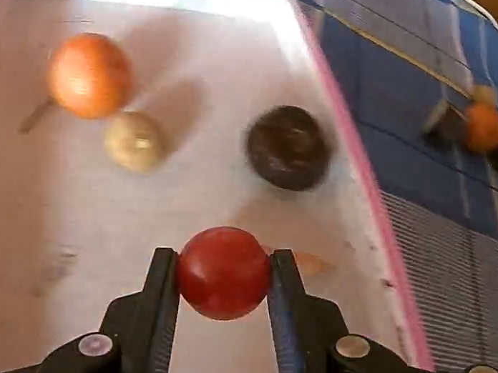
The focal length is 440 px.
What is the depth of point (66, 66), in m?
0.185
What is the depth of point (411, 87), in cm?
33.0
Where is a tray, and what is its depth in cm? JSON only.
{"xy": [43, 229], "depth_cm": 17.2}
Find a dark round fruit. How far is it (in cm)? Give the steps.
Position in the image: (289, 152)
Opposite edges: (267, 111), (306, 189)
Size in pixels = sqrt((306 - 267)^2 + (189 - 111)^2) = 87 px
Physical size ≈ 4.3 cm
Depth = focal length * physical size / size in pixels = 440 * 4.3 / 87 = 21.7 cm
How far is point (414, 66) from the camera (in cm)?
35.4
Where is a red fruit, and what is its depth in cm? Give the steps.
Position in the image: (222, 268)
Opposite edges: (177, 273), (270, 273)
Size in pixels = 270 - 177 = 93 px
Physical size ≈ 2.3 cm
Depth = focal length * physical size / size in pixels = 440 * 2.3 / 93 = 10.9 cm
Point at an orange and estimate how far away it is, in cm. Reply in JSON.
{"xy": [90, 75], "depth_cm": 18.6}
